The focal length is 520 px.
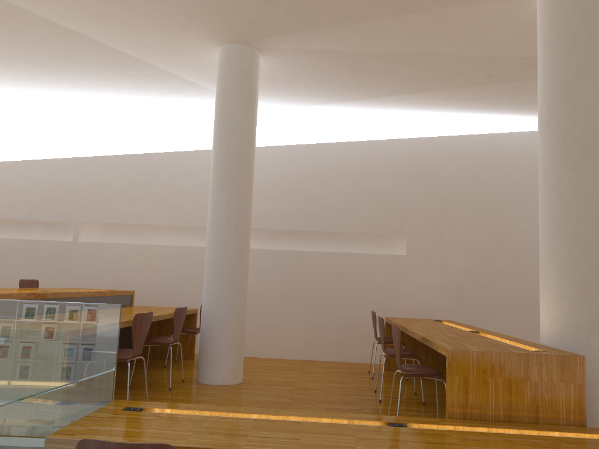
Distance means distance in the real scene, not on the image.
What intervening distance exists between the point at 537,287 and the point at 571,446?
4417 millimetres

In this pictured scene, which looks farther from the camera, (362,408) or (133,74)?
(133,74)

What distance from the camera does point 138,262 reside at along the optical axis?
682 cm

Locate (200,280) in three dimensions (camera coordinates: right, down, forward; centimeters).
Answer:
(-128, 73, 675)

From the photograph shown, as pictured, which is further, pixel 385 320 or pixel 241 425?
pixel 385 320

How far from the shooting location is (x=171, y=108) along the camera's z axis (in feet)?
23.1

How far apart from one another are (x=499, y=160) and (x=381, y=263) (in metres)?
2.05

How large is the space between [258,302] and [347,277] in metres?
1.20

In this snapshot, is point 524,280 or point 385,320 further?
point 524,280

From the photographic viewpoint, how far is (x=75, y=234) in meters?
6.91

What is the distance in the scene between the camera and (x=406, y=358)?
4.51m

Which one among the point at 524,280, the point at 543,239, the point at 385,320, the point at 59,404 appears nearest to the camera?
the point at 59,404

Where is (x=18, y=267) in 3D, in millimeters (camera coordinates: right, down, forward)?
(-3734, 571, 6892)

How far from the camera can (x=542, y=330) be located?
3557mm

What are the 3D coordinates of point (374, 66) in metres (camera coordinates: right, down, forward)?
(0.78, -1.64, 5.39)

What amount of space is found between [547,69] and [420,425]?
2614mm

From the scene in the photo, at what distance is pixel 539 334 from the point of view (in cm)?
645

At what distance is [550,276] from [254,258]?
3.96m

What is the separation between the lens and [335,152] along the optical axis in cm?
686

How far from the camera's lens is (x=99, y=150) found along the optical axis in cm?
716

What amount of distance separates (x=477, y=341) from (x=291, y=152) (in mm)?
4032

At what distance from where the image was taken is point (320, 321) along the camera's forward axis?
661cm

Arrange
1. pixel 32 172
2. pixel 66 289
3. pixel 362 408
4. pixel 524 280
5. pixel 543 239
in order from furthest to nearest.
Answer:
pixel 32 172
pixel 524 280
pixel 66 289
pixel 362 408
pixel 543 239
